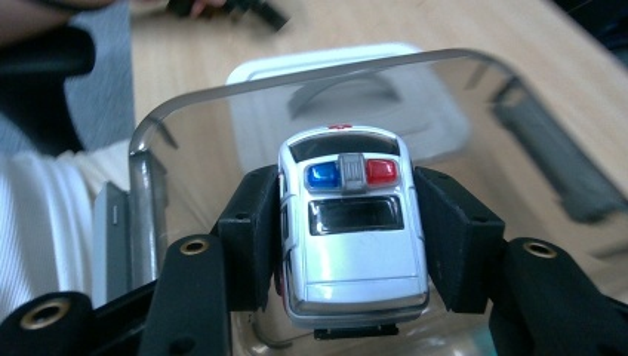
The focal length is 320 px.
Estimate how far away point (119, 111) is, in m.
1.122
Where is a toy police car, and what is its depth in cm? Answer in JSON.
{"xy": [354, 238], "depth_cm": 8.4}
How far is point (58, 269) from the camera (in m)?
0.265
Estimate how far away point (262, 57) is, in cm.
38.9
